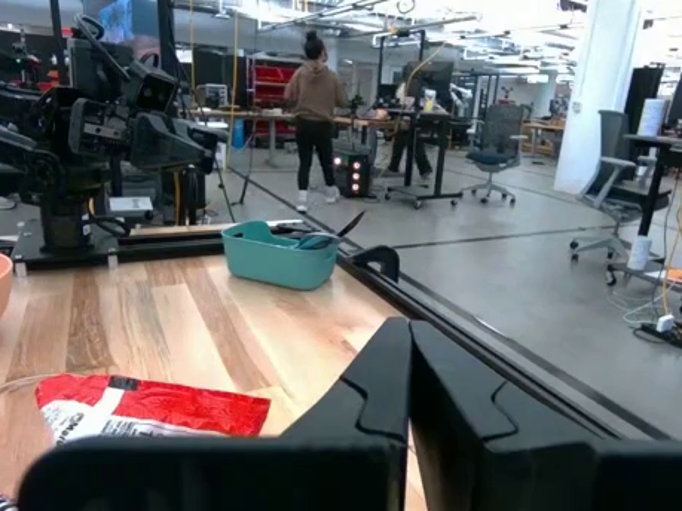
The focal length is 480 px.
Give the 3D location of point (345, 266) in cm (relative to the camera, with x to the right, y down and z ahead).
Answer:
(0.8, 1.7, 73.3)

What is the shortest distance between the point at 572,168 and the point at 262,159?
12.243ft

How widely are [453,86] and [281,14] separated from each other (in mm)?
2054

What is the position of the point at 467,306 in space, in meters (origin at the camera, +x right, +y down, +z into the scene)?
(0.756, 0.306, 2.852)

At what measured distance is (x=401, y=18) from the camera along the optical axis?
17.811 feet

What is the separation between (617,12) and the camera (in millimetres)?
4715

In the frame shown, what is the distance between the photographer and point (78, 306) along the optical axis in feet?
1.85

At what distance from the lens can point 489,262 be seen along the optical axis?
3.69 m

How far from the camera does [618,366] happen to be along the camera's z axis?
2.26 meters

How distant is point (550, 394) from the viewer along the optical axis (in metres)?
0.42

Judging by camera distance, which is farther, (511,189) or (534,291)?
(511,189)

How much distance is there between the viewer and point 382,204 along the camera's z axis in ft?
17.40

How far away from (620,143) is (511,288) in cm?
138.1

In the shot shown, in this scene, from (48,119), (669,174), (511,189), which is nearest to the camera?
(48,119)

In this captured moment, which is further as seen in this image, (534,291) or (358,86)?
(358,86)

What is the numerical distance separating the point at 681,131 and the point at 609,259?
1104 millimetres

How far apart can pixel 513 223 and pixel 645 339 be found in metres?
2.45

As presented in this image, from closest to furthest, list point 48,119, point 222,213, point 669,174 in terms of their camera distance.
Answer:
point 48,119
point 669,174
point 222,213

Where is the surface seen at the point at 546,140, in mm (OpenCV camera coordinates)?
(2677, -1501, 6162)

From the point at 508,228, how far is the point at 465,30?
2449mm

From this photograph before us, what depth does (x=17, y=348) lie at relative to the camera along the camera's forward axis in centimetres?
47.2

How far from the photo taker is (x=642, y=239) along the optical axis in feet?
10.78

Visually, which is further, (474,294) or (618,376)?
(474,294)
